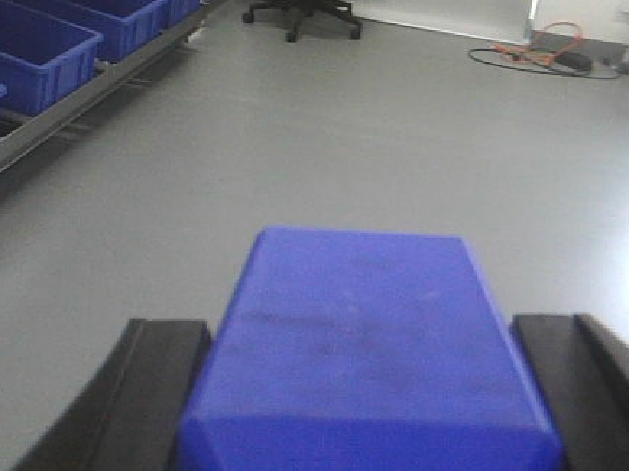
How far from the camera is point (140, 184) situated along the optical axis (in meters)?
2.15

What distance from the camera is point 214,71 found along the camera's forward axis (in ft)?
9.75

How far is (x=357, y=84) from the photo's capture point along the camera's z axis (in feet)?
9.76

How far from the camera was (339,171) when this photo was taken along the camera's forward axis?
231.3 cm

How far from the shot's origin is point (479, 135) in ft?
8.64

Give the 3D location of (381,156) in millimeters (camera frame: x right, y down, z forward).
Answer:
(227, -269, 2414)

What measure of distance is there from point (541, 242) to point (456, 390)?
2.05 meters

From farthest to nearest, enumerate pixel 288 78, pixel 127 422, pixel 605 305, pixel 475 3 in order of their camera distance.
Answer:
pixel 475 3 → pixel 288 78 → pixel 605 305 → pixel 127 422

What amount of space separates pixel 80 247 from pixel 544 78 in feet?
7.41

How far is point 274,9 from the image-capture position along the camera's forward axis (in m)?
3.70

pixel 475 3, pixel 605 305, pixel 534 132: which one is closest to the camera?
pixel 605 305

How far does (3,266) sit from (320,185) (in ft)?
2.98

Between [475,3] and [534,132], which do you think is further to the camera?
[475,3]

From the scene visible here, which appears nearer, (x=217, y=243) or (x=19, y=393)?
(x=19, y=393)

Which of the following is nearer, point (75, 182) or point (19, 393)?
point (19, 393)

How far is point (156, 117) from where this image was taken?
2537 millimetres

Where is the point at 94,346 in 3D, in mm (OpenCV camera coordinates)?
(-458, 229, 1566)

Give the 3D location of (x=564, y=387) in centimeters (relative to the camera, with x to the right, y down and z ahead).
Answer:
(3.2, 1.9, 9.1)

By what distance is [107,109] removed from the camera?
101.38 inches

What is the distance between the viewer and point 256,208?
2.08m

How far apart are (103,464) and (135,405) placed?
0.41 inches

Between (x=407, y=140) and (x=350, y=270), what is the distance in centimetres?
247.3

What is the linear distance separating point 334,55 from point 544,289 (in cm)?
178.4
